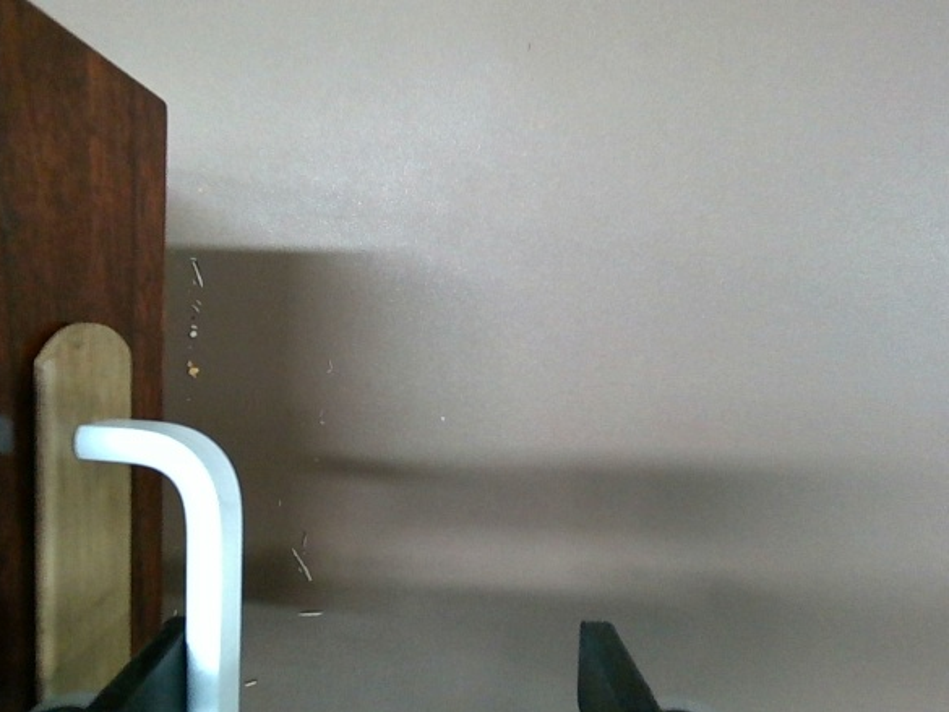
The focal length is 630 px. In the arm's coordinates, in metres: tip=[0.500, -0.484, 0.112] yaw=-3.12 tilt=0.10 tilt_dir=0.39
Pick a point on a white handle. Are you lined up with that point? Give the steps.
White handle: pixel (176, 450)
Going straight down, the gripper lands at: (438, 499)
Gap right in the image ~ -0.041 m
Gap up in the image ~ 0.055 m
Image right, in the arm's axes = (cos(yaw), sin(yaw)) = (cos(-3.12), sin(-3.12)) = (-1.000, -0.022)
Image up, in the arm's axes = (-sin(yaw), cos(yaw)) = (0.022, -1.000)
Move = gap right * image right + gap up * image up = -0.041 * (-1.000, -0.022) + 0.055 * (0.022, -1.000) = (0.042, -0.054) m
Goal = tip + move = (0.500, -0.484) + (0.042, -0.054) = (0.542, -0.538) m
Length of the move = sqrt(0.042**2 + (-0.054)**2) = 0.068 m
Lined up (within 0.02 m)? 0.068 >= 0.02, so no
